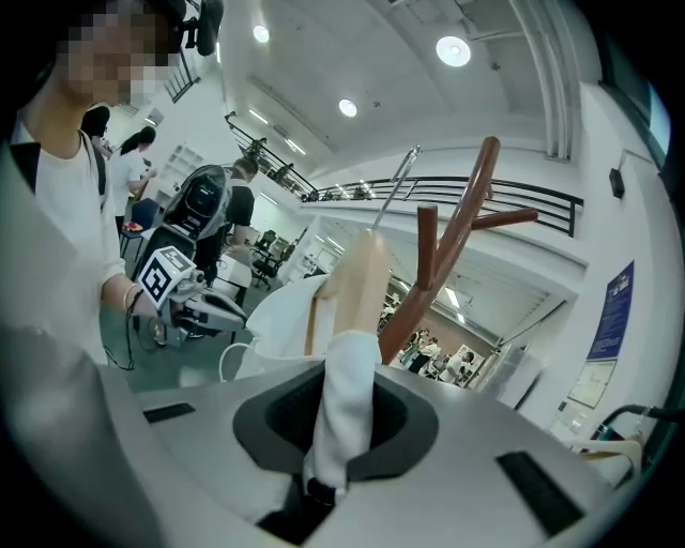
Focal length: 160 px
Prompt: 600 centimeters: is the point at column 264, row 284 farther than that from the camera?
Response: no

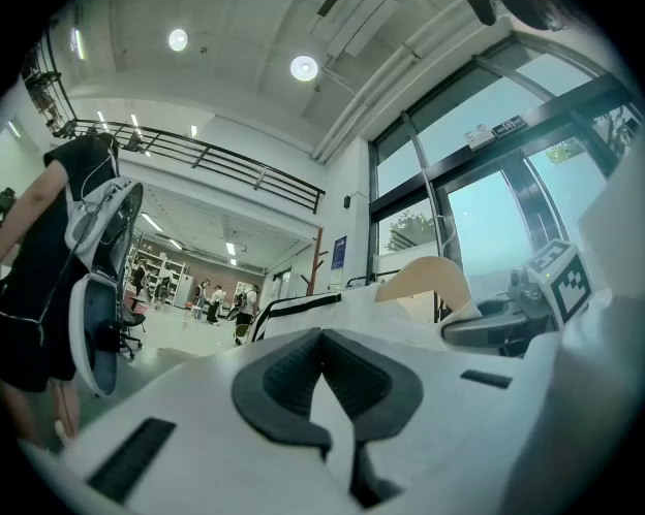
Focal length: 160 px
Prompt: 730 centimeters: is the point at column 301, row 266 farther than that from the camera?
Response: no

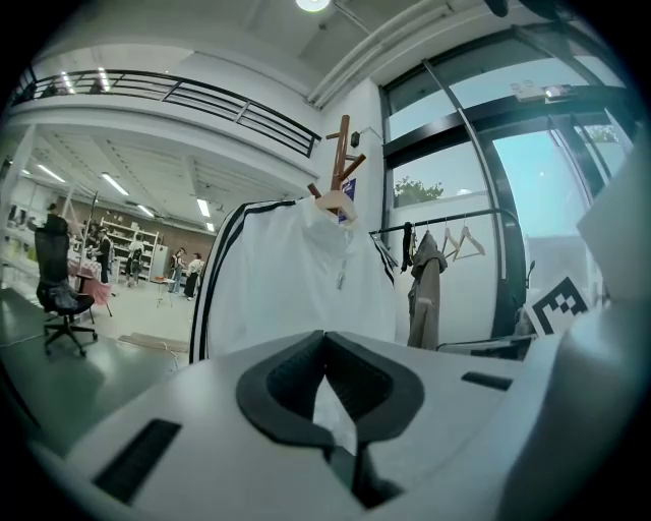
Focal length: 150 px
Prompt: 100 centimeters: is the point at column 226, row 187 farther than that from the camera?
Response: yes

